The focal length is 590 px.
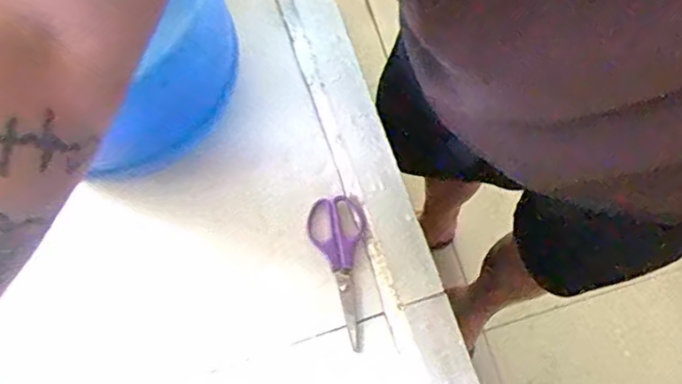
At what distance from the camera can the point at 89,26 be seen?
0.238 m

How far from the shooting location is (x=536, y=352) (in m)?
1.245

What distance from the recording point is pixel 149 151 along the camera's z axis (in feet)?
1.785

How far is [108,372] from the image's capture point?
53.9 centimetres

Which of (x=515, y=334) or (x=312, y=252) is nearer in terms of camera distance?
(x=312, y=252)

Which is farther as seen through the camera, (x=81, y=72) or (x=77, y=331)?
(x=77, y=331)

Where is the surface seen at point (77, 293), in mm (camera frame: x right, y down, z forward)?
(-241, 93, 539)

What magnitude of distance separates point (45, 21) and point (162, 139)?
317 mm

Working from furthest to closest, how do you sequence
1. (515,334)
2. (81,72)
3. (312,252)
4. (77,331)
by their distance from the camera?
1. (515,334)
2. (312,252)
3. (77,331)
4. (81,72)

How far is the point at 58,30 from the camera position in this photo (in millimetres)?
237

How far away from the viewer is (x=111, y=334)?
54.9 cm

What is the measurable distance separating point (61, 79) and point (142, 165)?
1.000ft

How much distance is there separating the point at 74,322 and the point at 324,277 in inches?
9.25

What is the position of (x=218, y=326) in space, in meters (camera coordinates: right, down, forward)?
(-0.119, 0.131, 0.570)

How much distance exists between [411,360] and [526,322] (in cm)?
77.2

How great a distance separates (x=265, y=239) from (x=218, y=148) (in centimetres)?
12.2

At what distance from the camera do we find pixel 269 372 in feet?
1.850

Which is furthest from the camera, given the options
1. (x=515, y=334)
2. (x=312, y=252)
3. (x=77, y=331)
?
(x=515, y=334)

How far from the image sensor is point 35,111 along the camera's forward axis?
0.252 meters

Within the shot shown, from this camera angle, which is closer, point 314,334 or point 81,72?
point 81,72

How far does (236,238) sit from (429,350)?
0.718ft

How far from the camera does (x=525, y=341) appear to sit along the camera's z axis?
49.37 inches

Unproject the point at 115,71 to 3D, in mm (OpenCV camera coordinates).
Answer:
(-100, -54, 263)
